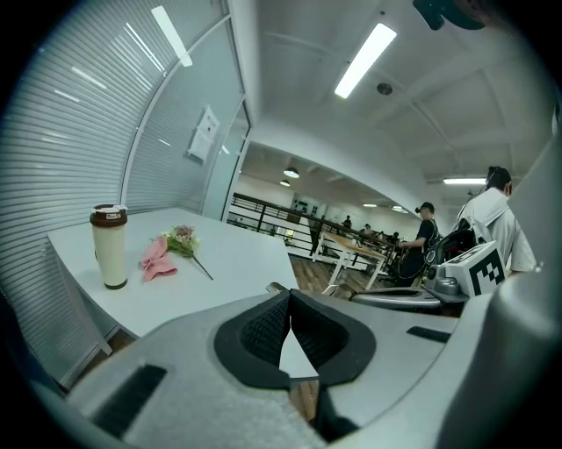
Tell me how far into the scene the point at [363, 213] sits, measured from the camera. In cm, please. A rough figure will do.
about 428 cm

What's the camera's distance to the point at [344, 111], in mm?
about 2446 mm

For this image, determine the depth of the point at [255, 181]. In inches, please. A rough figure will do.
about 154 in

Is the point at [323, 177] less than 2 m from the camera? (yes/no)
no

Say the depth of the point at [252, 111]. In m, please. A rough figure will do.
about 1.81 m

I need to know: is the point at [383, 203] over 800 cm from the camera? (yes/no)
no

